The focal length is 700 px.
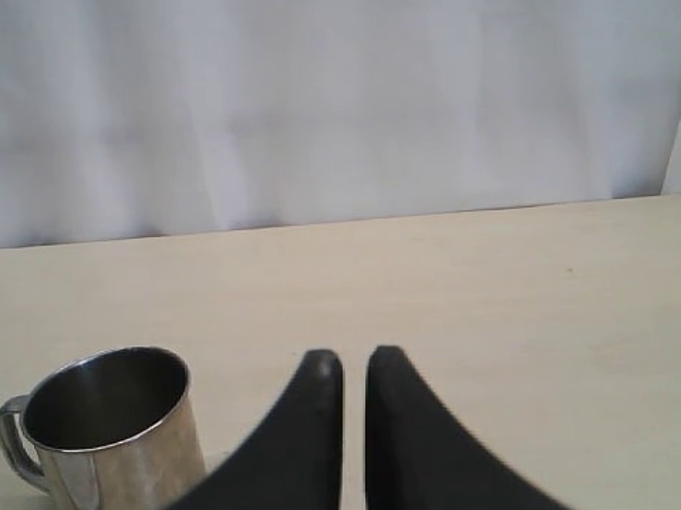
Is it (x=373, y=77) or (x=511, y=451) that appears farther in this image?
(x=373, y=77)

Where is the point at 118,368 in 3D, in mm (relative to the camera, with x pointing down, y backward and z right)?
(63, -393, -124)

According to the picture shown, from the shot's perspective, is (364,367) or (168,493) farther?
(364,367)

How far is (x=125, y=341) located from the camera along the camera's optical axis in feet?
1.796

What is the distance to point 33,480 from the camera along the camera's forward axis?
371 millimetres

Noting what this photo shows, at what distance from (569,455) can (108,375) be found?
0.860ft

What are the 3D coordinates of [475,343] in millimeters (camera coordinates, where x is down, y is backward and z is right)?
(63, -506, 97)

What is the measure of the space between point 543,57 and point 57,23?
0.440m

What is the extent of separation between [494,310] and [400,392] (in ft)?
1.509

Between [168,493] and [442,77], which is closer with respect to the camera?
[168,493]

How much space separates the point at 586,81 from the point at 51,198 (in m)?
0.534

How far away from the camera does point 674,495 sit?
372mm

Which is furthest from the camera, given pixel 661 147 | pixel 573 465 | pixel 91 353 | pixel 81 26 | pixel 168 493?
pixel 661 147

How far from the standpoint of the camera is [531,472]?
39.3cm

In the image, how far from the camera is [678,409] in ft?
1.408

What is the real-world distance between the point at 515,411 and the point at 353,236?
286mm

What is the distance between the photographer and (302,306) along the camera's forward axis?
0.573 metres

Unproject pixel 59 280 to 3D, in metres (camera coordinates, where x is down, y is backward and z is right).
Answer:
(0.024, -0.654, -0.263)

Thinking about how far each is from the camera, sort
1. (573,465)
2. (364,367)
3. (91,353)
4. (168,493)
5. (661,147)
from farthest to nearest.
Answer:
(661,147), (91,353), (364,367), (573,465), (168,493)

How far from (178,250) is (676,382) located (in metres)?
0.448

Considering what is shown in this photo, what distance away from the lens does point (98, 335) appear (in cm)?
55.9

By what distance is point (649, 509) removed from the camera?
1.198 feet

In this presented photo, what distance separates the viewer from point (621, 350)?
19.16 inches
